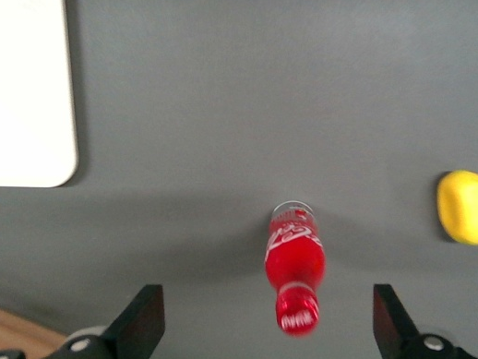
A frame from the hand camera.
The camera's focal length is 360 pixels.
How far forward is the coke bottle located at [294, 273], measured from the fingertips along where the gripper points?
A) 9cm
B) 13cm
A
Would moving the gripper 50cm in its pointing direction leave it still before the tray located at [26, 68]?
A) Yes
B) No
B
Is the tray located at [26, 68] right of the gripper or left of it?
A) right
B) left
B
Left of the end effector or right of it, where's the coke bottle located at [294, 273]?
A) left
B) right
B
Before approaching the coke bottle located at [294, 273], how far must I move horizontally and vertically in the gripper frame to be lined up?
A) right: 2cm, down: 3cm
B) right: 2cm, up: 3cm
A
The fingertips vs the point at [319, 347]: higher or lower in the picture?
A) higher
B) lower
A
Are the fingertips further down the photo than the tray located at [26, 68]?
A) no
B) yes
B
